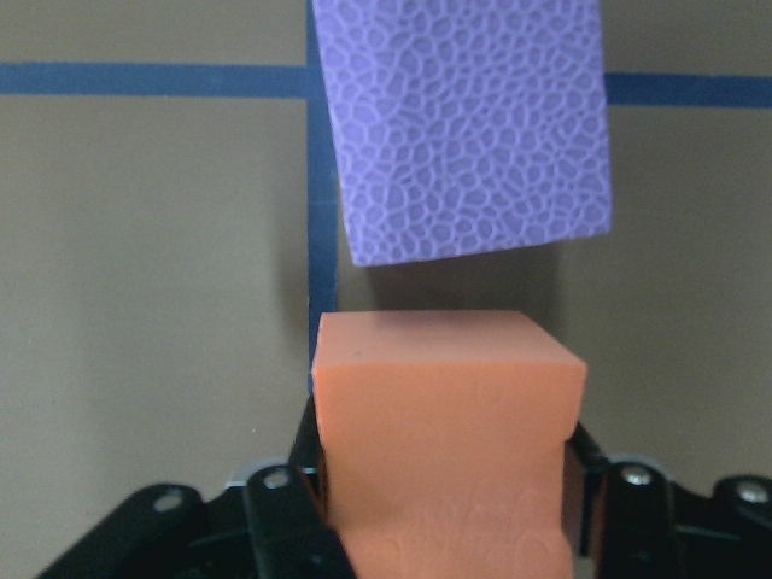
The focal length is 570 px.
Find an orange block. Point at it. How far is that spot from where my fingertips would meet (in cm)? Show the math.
Where the fingertips would meet: at (436, 424), depth ≈ 15.9 cm
Orange block: at (449, 409), depth ≈ 12.3 cm
Ahead = object depth - fingertip depth = 12.3 - 15.9 = -3.6 cm
Right of the fingertips ≈ 0.0 cm
Down from the fingertips ≈ -1.2 cm
Total distance = √(ahead² + right² + down²) = √((-3.6)² + 0.0² + (-1.2)²) = 3.8 cm
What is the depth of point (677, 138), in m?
0.181
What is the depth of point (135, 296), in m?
0.189
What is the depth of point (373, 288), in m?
0.190
